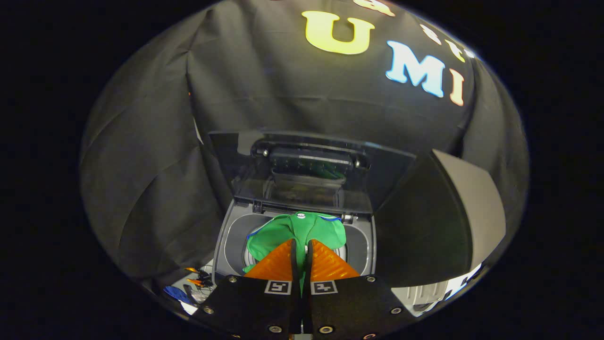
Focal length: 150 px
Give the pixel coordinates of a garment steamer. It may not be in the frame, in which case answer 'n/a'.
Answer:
n/a
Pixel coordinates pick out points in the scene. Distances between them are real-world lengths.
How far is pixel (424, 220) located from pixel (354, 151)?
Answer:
The distance separating pixel (424, 220) and pixel (354, 151) is roughly 236 millimeters.
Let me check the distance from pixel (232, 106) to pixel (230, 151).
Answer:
The straight-line distance between pixel (232, 106) and pixel (230, 151) is 428 millimeters.
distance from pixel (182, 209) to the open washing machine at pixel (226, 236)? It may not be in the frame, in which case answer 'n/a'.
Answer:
The distance from pixel (182, 209) to the open washing machine at pixel (226, 236) is 488 millimeters.
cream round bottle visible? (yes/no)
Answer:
No
